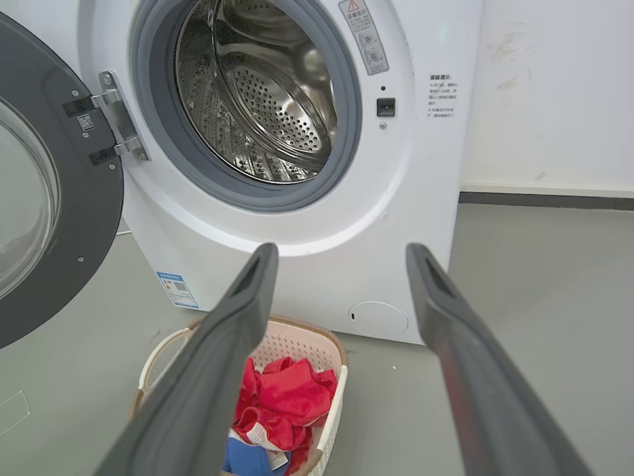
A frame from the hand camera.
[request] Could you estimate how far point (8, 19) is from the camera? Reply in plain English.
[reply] About 39.3 cm.
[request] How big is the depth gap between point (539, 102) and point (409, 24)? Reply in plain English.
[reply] by 50.1 cm
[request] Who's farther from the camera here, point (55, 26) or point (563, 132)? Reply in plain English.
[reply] The farther one is point (563, 132).
